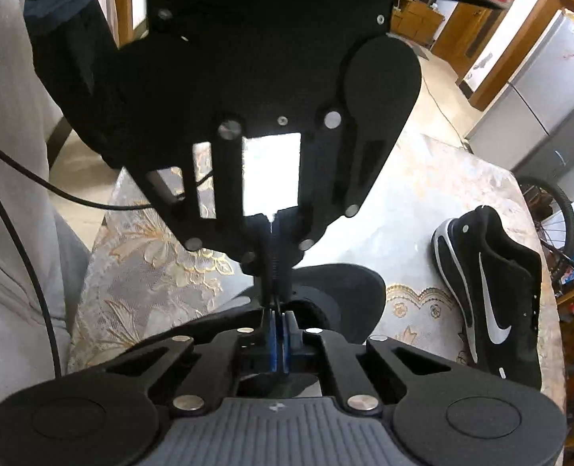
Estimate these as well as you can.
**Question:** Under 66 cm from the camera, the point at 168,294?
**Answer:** yep

